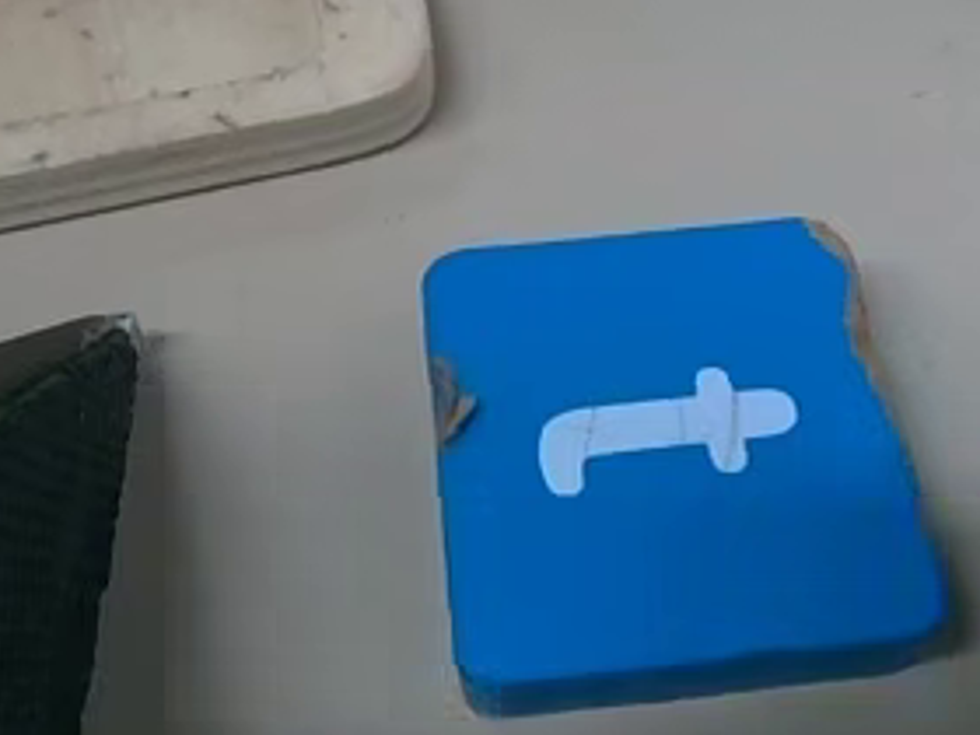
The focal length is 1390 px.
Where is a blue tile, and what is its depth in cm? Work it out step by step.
Pixel: (677, 477)
Edges: (662, 233), (707, 690)
Size in pixels = √((707 − 662)² + (690 − 233)²) = 459 px
Physical size ≈ 3.1 cm
Depth = focal length × physical size / size in pixels = 1390 × 3.1 / 459 = 9.4 cm
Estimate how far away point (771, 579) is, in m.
0.084
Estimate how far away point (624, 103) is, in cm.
11.3
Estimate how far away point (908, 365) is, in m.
0.100
